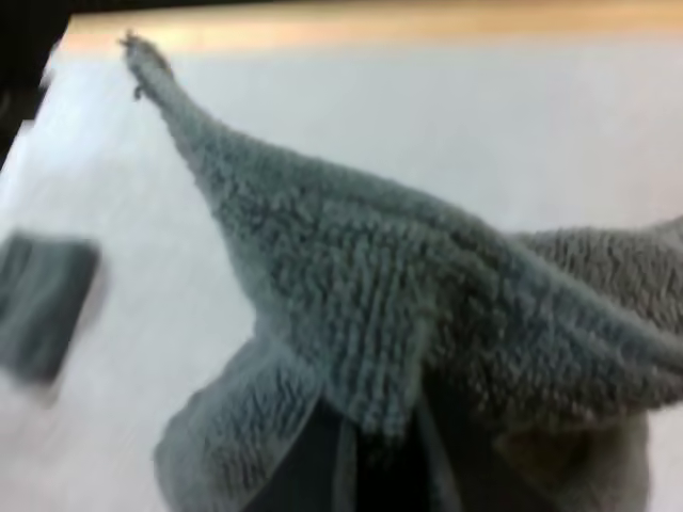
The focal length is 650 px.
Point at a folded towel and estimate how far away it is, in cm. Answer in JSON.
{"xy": [43, 304], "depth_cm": 64.8}
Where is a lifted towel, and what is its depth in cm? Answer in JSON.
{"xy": [407, 310], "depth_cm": 10.3}
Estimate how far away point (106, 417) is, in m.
0.606
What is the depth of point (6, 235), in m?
0.736
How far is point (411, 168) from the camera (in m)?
0.551
